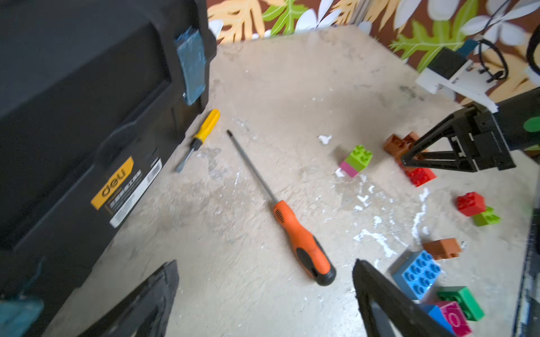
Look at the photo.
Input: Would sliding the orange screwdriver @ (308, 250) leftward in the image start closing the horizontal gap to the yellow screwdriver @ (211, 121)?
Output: yes
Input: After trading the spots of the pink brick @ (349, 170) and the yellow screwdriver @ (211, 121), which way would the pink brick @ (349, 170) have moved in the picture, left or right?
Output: left
